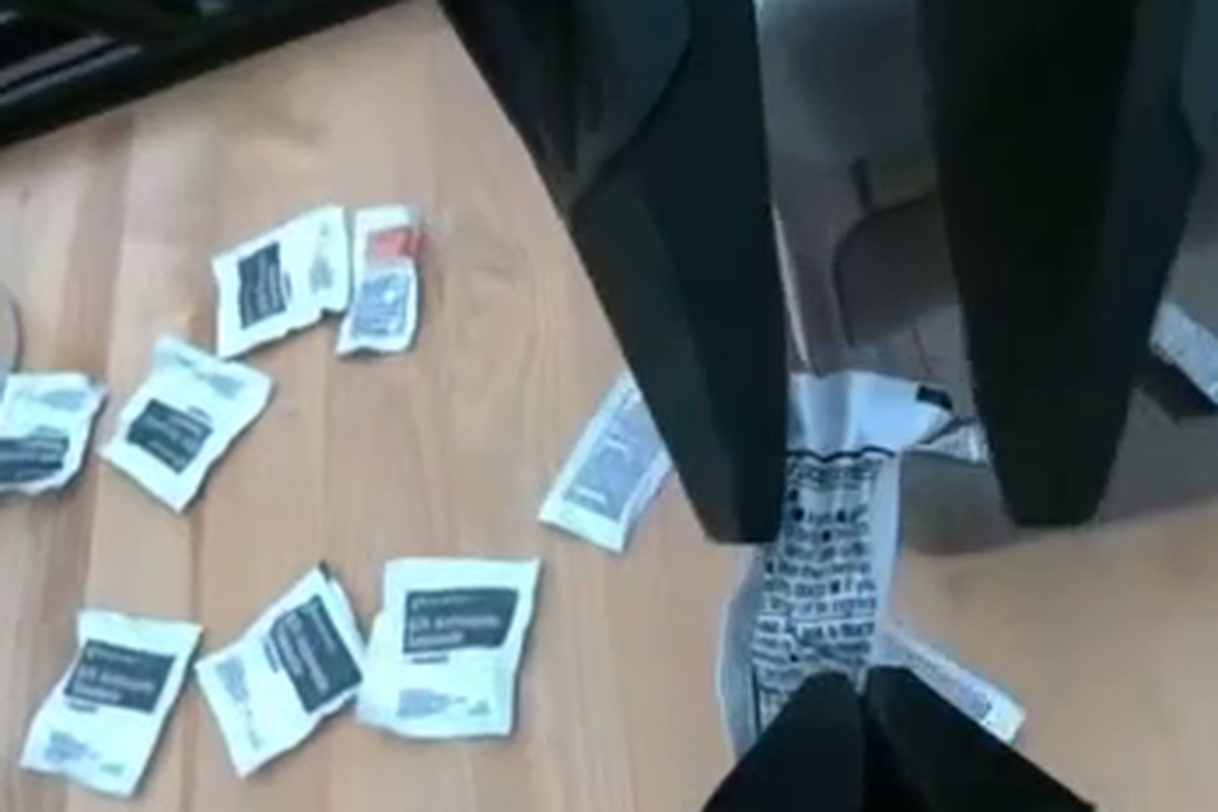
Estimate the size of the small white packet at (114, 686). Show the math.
Actual span: about 5.3 cm
Edges: (75, 777), (143, 620)
Span in the image = sqrt((143 - 75)^2 + (777 - 620)^2) = 171 px
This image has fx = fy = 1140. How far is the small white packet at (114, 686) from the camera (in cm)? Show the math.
Distance from the camera = focal length * actual span / span in the image = 1140 * 5.3 / 171 = 35.3 cm
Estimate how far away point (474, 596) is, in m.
0.34
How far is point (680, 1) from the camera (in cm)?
9.0
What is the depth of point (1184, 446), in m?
0.27
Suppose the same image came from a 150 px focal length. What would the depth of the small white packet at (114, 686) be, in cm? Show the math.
Distance from the camera = focal length * actual span / span in the image = 150 * 5.3 / 171 = 4.6 cm
